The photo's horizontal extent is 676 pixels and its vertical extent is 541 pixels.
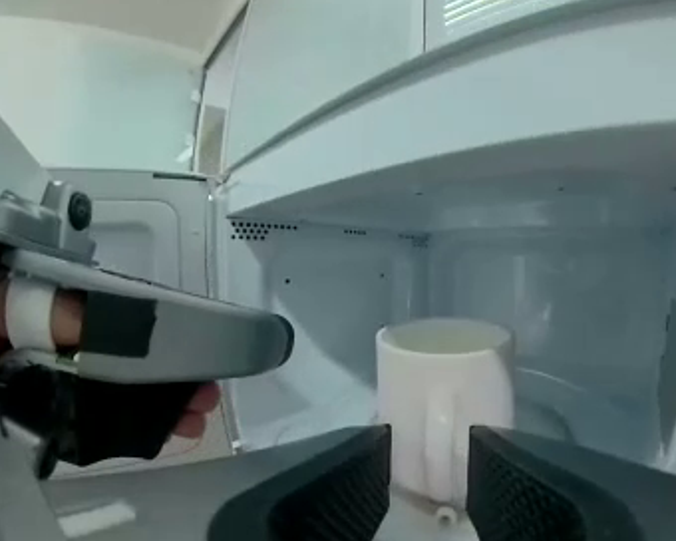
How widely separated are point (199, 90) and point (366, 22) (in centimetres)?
247.4

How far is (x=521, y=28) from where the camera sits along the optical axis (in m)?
0.066

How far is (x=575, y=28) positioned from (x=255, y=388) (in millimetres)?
319

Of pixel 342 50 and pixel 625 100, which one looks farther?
pixel 342 50

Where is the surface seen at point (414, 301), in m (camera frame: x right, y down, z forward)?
(0.100, 0.041, 0.390)

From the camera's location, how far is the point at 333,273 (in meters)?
0.320

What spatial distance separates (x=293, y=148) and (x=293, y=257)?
0.438 feet

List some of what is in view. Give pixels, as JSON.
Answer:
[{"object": "cup", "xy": [442, 374]}]

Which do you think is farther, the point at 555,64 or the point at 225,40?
the point at 225,40

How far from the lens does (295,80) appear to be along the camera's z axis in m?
0.935

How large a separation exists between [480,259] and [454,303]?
0.234 ft

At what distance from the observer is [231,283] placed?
0.262m

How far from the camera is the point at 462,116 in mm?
87

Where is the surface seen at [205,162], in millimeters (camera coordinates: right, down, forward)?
(-1112, -874, 2482)

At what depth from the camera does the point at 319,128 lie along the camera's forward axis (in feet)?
0.501

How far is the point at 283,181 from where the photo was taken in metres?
0.185

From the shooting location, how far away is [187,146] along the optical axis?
2.541 meters

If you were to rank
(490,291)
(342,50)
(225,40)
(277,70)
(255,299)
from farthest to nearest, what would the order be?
(225,40)
(277,70)
(342,50)
(490,291)
(255,299)
